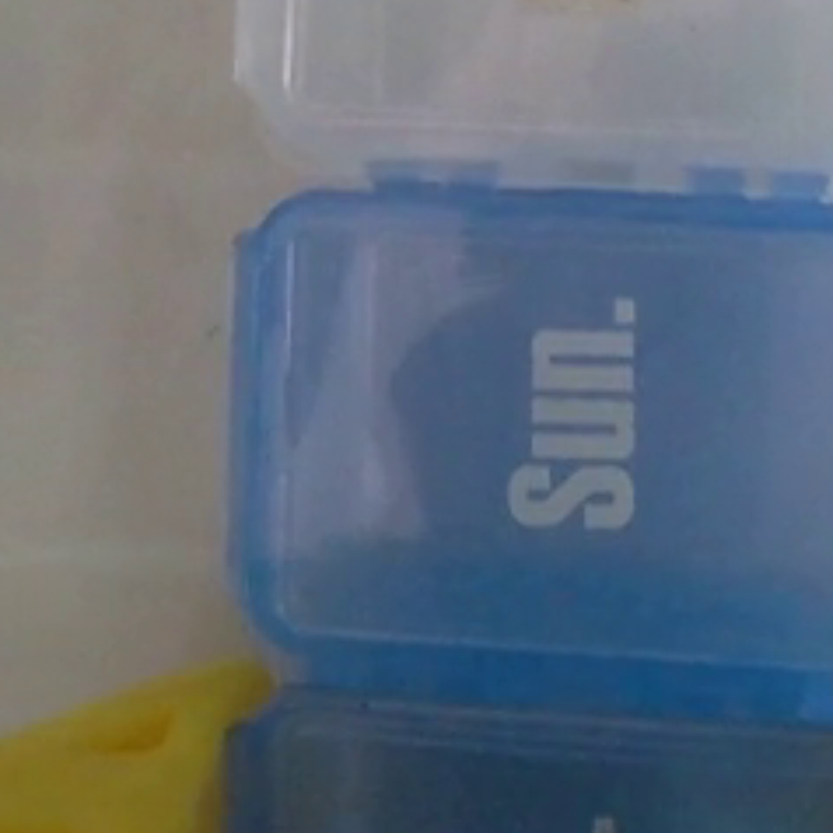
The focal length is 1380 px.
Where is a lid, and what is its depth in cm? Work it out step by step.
Position in the image: (600, 453)
Opposite edges: (579, 705), (601, 194)
Span in pixels = √((601 − 579)² + (705 − 194)²) = 511 px
Real span ≈ 2.8 cm
Distance = focal length × real span / span in pixels = 1380 × 2.8 / 511 = 7.6 cm
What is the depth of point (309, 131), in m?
0.08
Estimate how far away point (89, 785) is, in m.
0.07
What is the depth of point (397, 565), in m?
0.08
